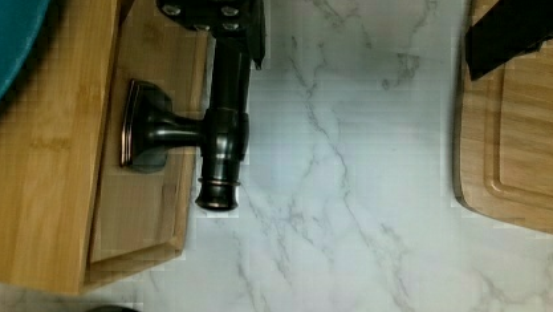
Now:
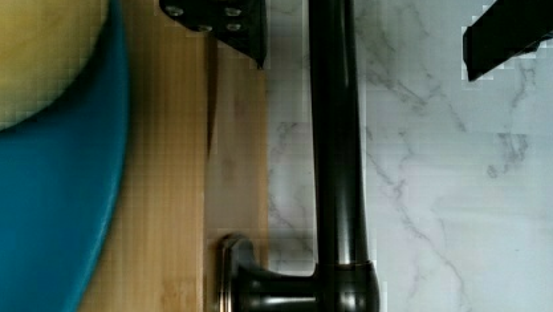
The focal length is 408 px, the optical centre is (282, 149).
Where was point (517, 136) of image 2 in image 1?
[412, 57]
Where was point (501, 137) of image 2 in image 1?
[399, 56]
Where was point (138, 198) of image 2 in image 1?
[67, 28]
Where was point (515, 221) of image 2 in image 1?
[396, 125]
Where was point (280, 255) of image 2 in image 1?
hidden
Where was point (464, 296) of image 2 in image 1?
[346, 180]
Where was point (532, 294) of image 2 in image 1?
[399, 184]
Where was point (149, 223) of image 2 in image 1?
[72, 46]
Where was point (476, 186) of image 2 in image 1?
[371, 95]
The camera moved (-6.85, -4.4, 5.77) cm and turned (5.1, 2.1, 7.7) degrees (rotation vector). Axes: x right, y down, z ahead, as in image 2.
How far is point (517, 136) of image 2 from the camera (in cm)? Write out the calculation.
Match in image 1: (412, 57)
Lens distortion: small
Without the rotation = (412, 57) rotated by (-5.1, -2.1, -7.7) degrees = (383, 80)
Disparity in x = 383 - 517 = -134 px
Pixels from centre = 383 - 282 = 101 px
Depth = (focal length * move right - pixels from centre * move ahead) / disparity = (408 * (-6.85) - 101 * 5.77) / (-134) = (-2794.8 - 582.77) / (-134) = -3377.57 / (-134) = 25.2 cm
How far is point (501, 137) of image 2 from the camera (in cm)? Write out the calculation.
Match in image 1: (399, 56)
Lens distortion: small
Without the rotation = (399, 56) rotated by (-5.1, -2.1, -7.7) degrees = (370, 81)
Disparity in x = 370 - 501 = -131 px
Pixels from centre = 370 - 282 = 88 px
Depth = (focal length * move right - pixels from centre * move ahead) / disparity = (408 * (-6.85) - 88 * 5.77) / (-131) = (-2794.8 - 507.76) / (-131) = -3302.56 / (-131) = 25.2 cm
